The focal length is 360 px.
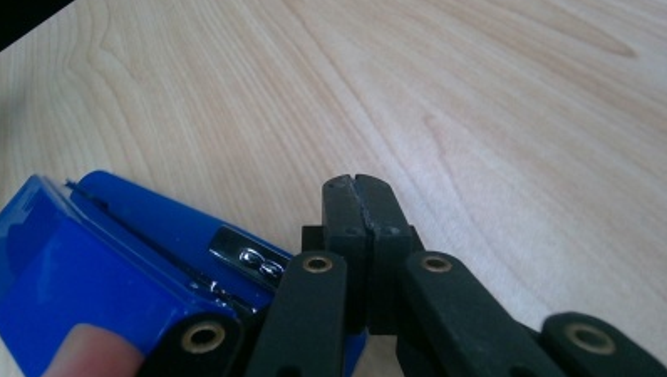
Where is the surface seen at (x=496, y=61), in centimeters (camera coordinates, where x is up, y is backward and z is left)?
(4.3, -12.5, -5.6)

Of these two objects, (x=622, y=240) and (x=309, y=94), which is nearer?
(x=622, y=240)

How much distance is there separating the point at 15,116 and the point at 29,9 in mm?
140

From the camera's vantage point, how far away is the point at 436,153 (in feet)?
0.38

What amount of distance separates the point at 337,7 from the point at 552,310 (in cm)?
14.7

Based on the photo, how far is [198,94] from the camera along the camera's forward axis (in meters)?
0.17

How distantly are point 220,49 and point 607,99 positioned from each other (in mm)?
163

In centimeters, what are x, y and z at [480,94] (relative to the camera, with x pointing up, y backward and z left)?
(3.1, -12.1, -4.8)

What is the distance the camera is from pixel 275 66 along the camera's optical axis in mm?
162

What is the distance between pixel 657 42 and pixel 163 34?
224mm

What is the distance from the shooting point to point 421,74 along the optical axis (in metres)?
0.13

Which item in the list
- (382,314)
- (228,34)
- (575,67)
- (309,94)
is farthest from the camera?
(228,34)

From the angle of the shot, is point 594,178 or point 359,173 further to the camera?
point 359,173

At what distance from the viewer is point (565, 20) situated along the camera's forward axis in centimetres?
12.4

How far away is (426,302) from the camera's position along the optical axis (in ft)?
0.21

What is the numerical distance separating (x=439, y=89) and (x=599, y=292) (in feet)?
0.25

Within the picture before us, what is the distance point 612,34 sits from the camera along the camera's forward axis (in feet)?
0.38

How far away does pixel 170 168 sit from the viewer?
153 mm

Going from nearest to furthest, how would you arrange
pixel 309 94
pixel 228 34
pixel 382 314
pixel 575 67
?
pixel 382 314
pixel 575 67
pixel 309 94
pixel 228 34

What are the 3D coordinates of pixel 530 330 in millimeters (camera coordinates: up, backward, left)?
(-24, -62, -34)

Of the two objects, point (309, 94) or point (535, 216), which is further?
point (309, 94)

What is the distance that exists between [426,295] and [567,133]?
0.07 meters

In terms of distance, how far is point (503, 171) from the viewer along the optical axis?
0.348 feet
